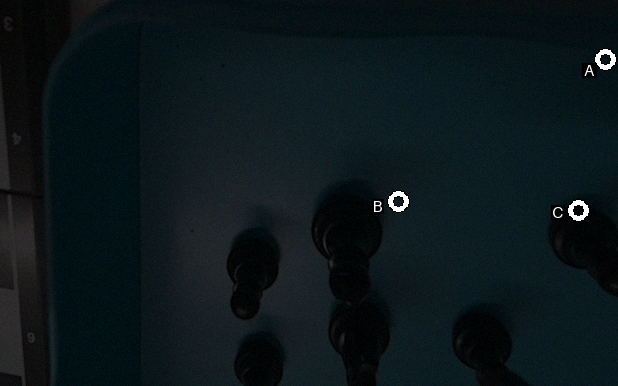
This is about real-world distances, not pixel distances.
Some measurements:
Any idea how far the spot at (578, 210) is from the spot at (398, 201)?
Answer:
About 45 mm
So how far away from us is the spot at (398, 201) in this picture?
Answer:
About 158 mm
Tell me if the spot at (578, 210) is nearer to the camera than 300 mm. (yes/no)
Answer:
Yes
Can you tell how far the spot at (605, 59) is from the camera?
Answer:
About 140 mm
